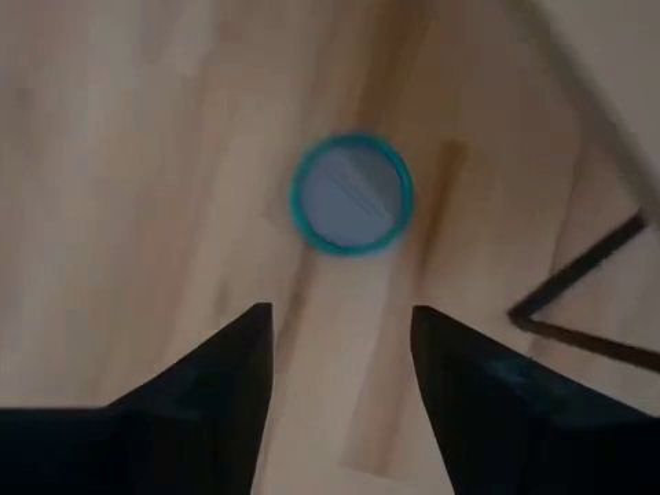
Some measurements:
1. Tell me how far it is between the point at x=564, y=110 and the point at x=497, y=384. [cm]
about 25.4 centimetres
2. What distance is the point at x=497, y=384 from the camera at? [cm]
about 6.9 centimetres
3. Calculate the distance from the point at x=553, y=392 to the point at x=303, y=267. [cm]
about 18.9 centimetres
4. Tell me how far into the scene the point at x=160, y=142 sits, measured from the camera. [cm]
about 23.9 centimetres
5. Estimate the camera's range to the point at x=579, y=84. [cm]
about 27.3 centimetres
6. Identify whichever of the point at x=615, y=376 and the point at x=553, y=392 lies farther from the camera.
the point at x=615, y=376
